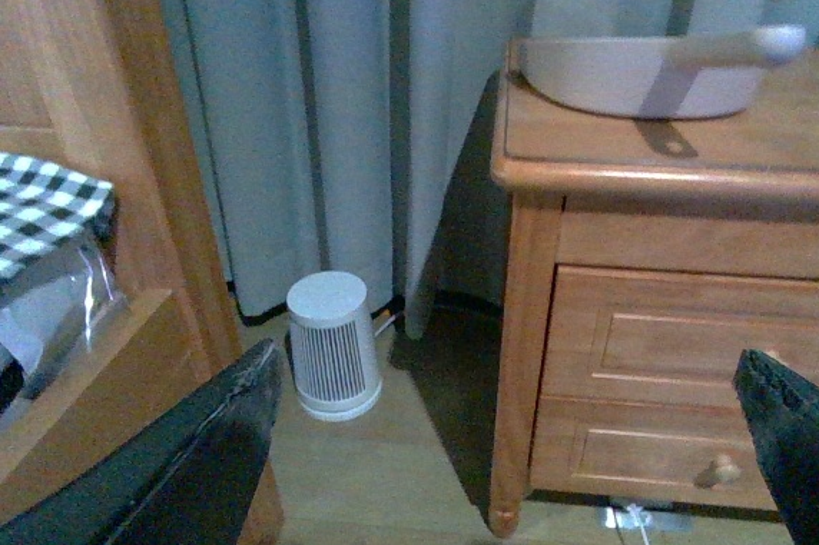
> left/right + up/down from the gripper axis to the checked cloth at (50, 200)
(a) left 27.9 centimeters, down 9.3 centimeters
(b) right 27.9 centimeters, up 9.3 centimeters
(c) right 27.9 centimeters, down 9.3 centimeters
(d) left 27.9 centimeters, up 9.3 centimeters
a
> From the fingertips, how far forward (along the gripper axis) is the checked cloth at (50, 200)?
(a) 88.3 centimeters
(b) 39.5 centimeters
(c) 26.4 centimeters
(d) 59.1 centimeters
c
